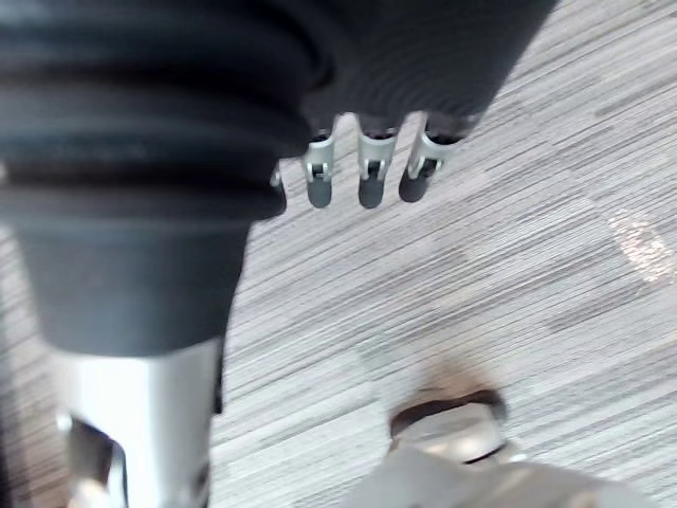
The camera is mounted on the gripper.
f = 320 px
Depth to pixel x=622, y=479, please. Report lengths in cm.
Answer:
I'd say 43.3 centimetres.
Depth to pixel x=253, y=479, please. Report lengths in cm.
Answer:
I'd say 55.2 centimetres.
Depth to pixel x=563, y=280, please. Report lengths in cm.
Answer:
I'd say 49.4 centimetres.
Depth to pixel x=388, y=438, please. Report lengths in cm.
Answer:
I'd say 51.5 centimetres.
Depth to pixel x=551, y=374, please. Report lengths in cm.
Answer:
I'd say 47.8 centimetres.
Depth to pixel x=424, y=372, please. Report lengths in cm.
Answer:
I'd say 51.9 centimetres.
